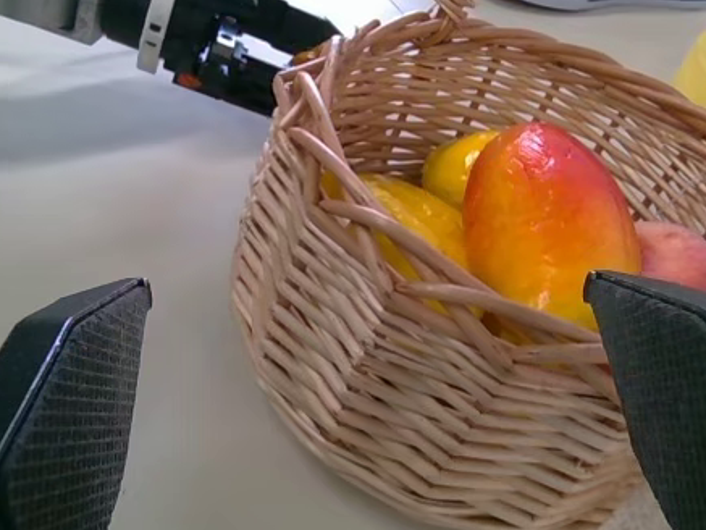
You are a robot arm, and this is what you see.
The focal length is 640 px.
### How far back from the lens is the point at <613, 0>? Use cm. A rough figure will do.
Its depth is about 63 cm.

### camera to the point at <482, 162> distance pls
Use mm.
238 mm from the camera.

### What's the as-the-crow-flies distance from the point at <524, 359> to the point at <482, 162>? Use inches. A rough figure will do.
The distance is about 4 in.

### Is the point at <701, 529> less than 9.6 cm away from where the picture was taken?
Yes

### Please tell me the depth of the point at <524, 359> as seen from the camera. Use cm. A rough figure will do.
It's about 17 cm away.

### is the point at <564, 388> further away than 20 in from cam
No

